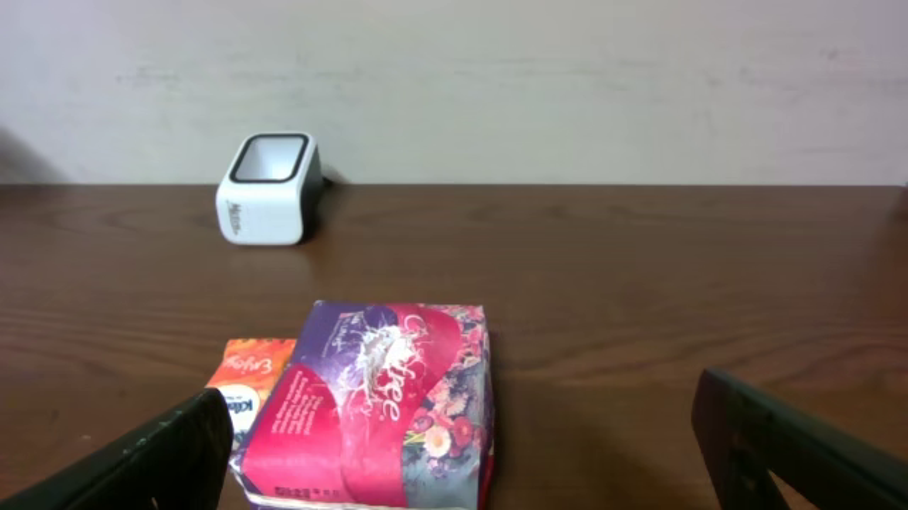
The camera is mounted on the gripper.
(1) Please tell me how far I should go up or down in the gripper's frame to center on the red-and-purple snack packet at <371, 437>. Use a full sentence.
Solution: The TCP, moving up or down in the end effector's frame to center on the red-and-purple snack packet at <371, 437>, needs to go 99 mm down.
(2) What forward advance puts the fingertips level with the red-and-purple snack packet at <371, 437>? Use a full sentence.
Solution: The approach-axis offset between the TCP and the red-and-purple snack packet at <371, 437> is 90 mm.
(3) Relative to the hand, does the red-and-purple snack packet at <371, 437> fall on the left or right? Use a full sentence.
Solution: With respect to the fingers, the red-and-purple snack packet at <371, 437> is located on the left.
